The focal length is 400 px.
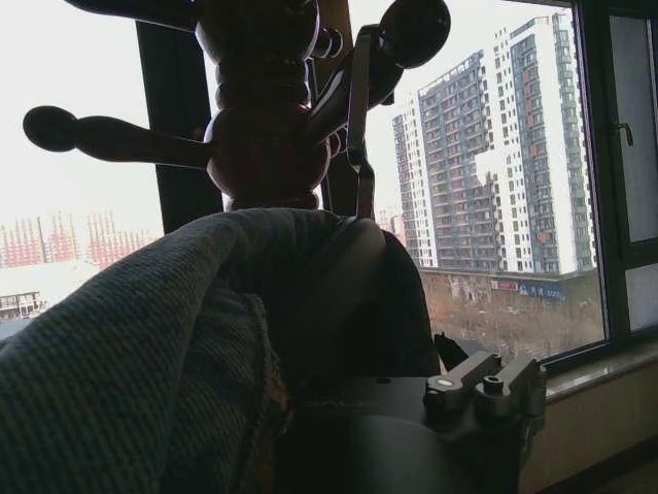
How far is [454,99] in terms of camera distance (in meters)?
1.605

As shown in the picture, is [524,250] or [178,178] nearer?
[178,178]

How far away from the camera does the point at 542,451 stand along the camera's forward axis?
147.9 cm

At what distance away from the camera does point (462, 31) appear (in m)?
1.606

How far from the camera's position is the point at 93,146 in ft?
0.872

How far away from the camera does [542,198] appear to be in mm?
1747

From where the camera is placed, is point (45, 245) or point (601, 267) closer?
point (45, 245)

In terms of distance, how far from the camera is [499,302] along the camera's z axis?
169.4 centimetres

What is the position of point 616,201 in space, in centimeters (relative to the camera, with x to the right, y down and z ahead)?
(129.5, -20.4, 181.1)

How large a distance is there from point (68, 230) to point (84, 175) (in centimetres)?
16.7

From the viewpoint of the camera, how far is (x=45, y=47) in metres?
1.137

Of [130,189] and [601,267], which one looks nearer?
[130,189]

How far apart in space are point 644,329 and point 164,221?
7.085ft

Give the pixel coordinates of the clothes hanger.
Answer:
[358, 113]

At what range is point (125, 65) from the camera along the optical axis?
121.2cm

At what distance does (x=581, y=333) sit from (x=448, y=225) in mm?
855

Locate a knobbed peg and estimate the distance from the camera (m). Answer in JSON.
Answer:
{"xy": [411, 30], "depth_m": 0.172}

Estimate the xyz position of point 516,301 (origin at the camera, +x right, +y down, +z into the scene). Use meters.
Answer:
(0.801, 0.234, 1.719)

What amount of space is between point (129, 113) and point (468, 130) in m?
1.245
